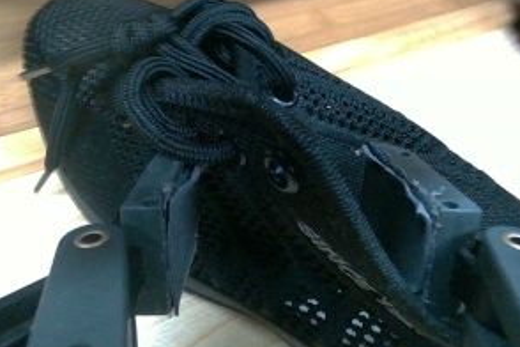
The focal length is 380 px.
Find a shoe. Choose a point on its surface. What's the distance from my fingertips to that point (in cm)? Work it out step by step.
Where the fingertips would meet: pixel (279, 172), depth ≈ 11.2 cm
Shoe: pixel (177, 84), depth ≈ 9.8 cm
Ahead = object depth - fingertip depth = 9.8 - 11.2 = -1.4 cm
Right of the fingertips ≈ -2.7 cm
Down from the fingertips ≈ -2.3 cm
Straight-line distance = sqrt(ahead^2 + right^2 + down^2) = sqrt((-1.4)^2 + (-2.7)^2 + (-2.3)^2) = 3.8 cm
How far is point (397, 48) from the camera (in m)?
0.253
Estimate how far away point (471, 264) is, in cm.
6.8
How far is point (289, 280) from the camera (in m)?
0.110
